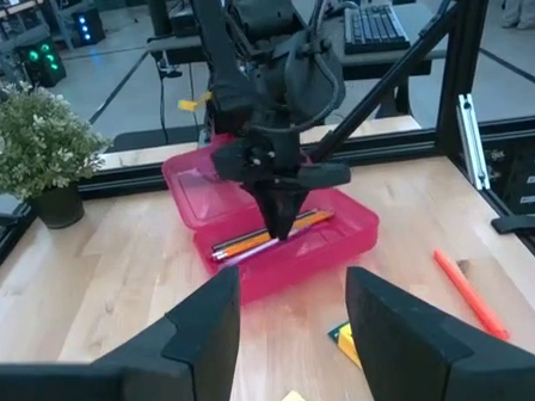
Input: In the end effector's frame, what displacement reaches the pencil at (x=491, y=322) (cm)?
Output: right: 21.6; down: 16.9; forward: 22.3
